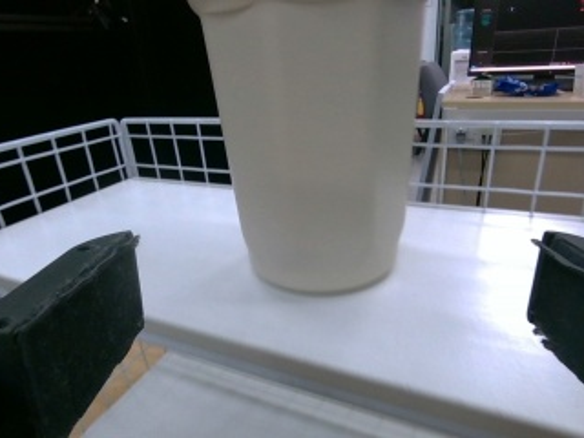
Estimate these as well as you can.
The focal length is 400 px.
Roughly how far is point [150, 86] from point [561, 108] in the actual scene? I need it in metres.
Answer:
1.196 m.
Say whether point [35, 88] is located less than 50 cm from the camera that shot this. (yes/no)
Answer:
No.
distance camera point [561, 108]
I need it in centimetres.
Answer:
97.5 cm.
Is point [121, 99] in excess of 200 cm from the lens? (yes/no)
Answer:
No.
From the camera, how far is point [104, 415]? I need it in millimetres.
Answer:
347 mm.
